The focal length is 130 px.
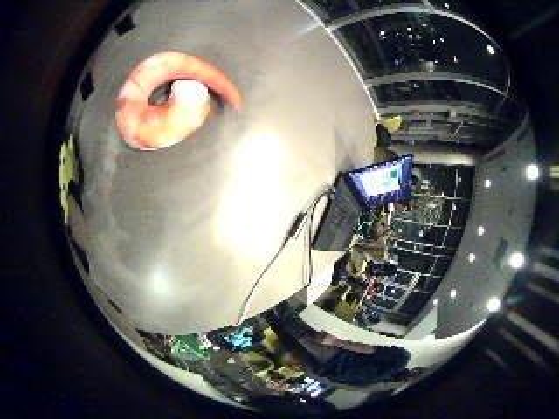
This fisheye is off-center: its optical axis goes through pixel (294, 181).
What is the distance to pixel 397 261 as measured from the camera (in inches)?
155.37

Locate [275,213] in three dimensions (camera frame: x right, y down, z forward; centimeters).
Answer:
(-4.2, 7.5, 24.6)

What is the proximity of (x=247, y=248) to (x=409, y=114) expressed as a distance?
3.827 m

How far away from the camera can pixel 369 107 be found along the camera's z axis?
699 mm

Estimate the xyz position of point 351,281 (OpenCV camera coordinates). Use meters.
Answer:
(1.285, 2.494, 2.368)

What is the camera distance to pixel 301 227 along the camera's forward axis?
277 mm

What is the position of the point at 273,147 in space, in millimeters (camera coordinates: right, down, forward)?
(-42, -49, 231)

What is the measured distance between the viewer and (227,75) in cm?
15.4

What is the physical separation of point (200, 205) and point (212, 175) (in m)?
0.044

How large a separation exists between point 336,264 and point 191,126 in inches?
108.02

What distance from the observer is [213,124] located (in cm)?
15.4

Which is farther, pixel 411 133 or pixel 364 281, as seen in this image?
pixel 411 133

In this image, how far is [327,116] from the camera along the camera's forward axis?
1.160ft

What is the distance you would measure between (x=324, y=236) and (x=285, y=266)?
0.145m

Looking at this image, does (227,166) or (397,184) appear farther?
(397,184)

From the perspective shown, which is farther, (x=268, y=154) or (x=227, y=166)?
(x=268, y=154)

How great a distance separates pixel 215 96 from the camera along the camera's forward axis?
0.148 m

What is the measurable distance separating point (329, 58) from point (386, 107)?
121.98 inches

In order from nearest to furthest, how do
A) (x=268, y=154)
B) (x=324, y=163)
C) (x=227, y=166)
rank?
(x=227, y=166) < (x=268, y=154) < (x=324, y=163)

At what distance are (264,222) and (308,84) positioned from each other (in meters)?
0.325

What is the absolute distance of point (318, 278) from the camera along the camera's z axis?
111.9 centimetres

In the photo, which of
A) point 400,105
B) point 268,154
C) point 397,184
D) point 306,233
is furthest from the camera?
point 400,105

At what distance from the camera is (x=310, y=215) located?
33.0 centimetres
